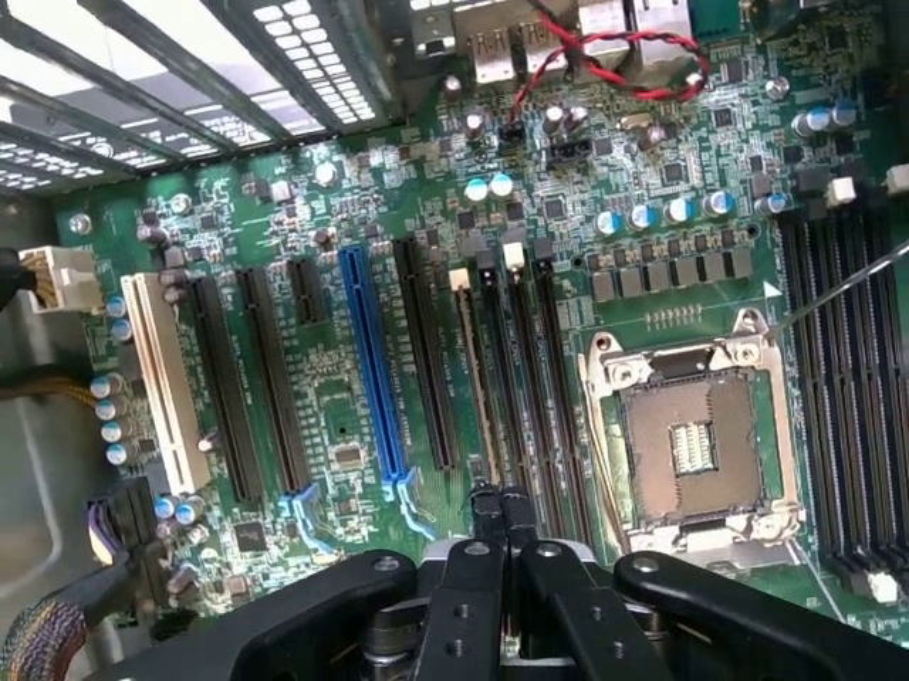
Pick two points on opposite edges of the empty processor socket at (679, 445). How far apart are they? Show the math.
Actual size ≈ 7.0 cm
Endpoints: (606, 455), (785, 433)
Size in the image = √((785 - 606)² + (455 - 433)²) = 180 px
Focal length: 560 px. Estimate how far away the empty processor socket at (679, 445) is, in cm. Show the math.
Depth = focal length · actual size / size in the image = 560 · 7.0 / 180 = 21.8 cm
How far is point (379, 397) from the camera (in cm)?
21.5
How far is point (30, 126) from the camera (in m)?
0.156
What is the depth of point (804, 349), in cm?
20.8
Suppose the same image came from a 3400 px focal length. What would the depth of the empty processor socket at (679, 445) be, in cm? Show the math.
Depth = focal length · actual size / size in the image = 3400 · 7.0 / 180 = 132.2 cm
